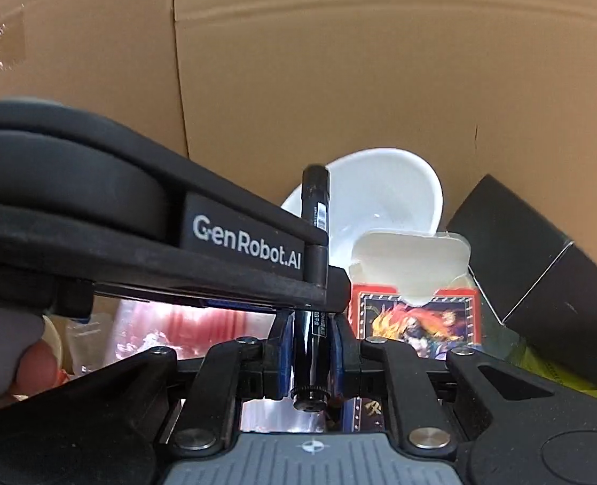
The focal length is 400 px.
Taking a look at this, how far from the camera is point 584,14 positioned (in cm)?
19.5

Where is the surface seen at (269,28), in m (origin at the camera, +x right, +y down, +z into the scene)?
(-0.020, -0.137, 0.229)

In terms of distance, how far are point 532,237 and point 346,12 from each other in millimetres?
173

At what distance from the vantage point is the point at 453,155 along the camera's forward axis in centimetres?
24.6

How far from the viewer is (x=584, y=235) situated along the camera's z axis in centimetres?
25.4

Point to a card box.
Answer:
(414, 313)

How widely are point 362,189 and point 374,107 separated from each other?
5.4 cm

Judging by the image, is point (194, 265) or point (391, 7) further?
point (391, 7)

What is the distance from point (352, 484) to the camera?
4.9 cm

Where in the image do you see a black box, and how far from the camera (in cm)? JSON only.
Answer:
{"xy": [547, 276], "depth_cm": 13.9}

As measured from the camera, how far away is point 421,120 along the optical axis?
9.43 inches

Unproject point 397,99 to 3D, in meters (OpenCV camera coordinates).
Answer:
(0.063, -0.091, 0.237)

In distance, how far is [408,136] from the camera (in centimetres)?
24.5

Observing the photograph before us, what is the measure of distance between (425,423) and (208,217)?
0.05m

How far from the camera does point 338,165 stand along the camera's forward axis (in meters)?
0.25

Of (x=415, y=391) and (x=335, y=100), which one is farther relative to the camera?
(x=335, y=100)

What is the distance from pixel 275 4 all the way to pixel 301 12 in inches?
0.72

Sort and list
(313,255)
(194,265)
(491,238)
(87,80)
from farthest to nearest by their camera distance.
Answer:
(87,80) > (491,238) > (313,255) > (194,265)

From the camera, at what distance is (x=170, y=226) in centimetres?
6.3
